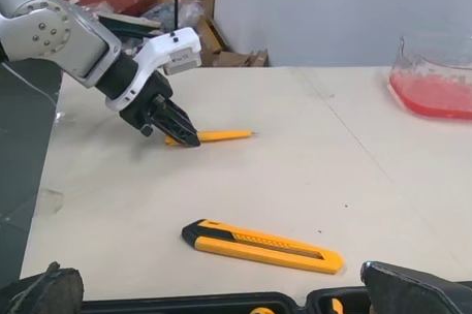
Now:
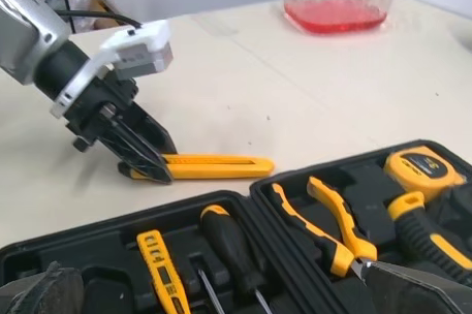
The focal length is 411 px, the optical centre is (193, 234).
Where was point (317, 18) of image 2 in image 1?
[423, 98]
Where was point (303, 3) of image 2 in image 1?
[410, 79]
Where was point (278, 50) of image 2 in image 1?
[373, 125]
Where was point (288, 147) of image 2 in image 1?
[360, 247]
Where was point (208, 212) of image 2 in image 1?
out of view
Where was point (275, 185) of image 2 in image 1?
[335, 301]
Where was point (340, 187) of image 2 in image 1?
out of view
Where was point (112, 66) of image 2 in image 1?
moved
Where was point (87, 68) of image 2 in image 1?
moved
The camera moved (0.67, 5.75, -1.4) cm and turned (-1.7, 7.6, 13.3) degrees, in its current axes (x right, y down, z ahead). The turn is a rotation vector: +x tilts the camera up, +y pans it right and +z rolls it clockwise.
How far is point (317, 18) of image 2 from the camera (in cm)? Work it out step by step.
Same point in image 1: (423, 98)
Lens distortion: small
Without the rotation = (423, 98) rotated by (1.7, -7.6, -13.3) degrees = (322, 51)
Shift in y = 51 - 18 = 33 px
Pixels from centre = 51 - 234 = -183 px
Depth = (focal length * move down - pixels from centre * move ahead) / shift = (411 * 5.75 - (-183) * (-1.4)) / 33 = (2363.25 - 256.2) / 33 = 2107.05 / 33 = 63.9 cm
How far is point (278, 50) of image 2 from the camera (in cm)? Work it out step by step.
Same point in image 1: (373, 125)
Lens distortion: small
Without the rotation = (373, 125) rotated by (1.7, -7.6, -13.3) degrees = (283, 86)
Shift in y = 86 - 50 = 36 px
Pixels from centre = 86 - 234 = -148 px
Depth = (focal length * move down - pixels from centre * move ahead) / shift = (411 * 5.75 - (-148) * (-1.4)) / 36 = (2363.25 - 207.2) / 36 = 2156.05 / 36 = 59.9 cm
